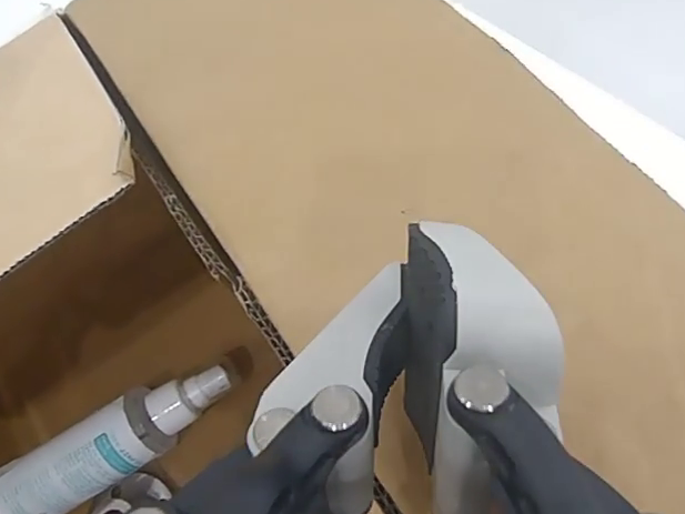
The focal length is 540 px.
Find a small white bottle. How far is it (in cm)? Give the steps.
Location: (42, 484)
Endpoints: (100, 409), (136, 468)
Span in the image = √((136 - 100)² + (468 - 409)²) = 69 px
True span ≈ 3.6 cm
Depth = focal length × true span / span in the image = 540 × 3.6 / 69 = 28.2 cm
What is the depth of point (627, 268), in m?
0.140
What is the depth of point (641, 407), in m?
0.132
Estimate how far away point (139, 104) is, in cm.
18.7
